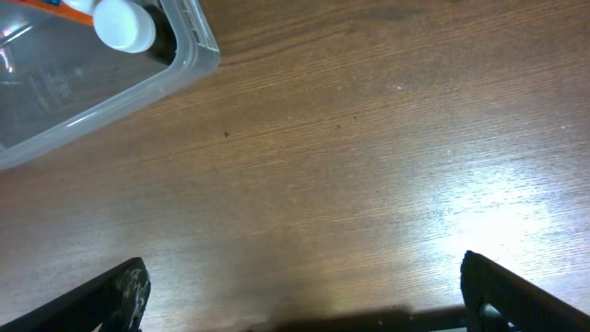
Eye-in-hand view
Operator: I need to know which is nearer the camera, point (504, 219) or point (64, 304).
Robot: Point (64, 304)
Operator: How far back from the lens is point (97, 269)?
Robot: 37.7 centimeters
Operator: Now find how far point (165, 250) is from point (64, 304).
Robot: 31.9 centimeters
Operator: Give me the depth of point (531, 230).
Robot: 29.9 centimeters
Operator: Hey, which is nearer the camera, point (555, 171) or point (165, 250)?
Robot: Point (555, 171)
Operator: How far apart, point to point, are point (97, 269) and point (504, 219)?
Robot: 47.6 centimeters
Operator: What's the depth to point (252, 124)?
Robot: 30.6 centimeters
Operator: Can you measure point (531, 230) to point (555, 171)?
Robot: 6.2 centimeters
